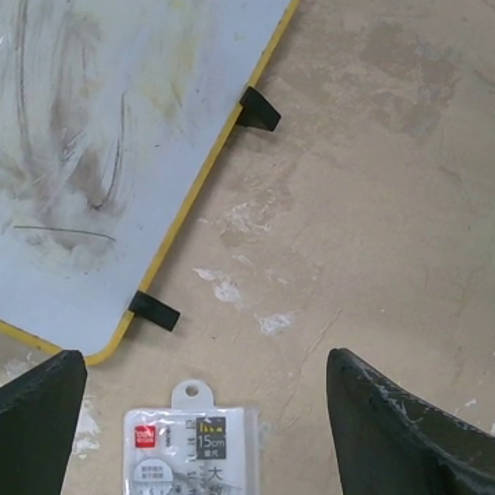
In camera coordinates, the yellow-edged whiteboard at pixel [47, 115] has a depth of 280 mm.
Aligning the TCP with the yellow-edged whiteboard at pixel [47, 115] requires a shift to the left.
